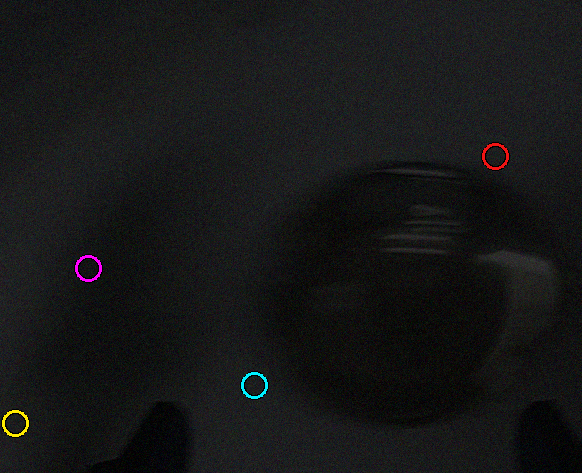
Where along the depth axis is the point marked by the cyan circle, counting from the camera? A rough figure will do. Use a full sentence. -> Relative to the camera, the point marked by the cyan circle sits at a depth of 11 inches.
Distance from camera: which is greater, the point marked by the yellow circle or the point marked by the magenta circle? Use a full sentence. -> Seen from the camera, of the point marked by the yellow circle and the point marked by the magenta circle the further one is the point marked by the magenta circle.
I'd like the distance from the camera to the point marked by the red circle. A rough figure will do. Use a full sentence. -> Relative to the camera, the point marked by the red circle sits at a depth of 12 inches.
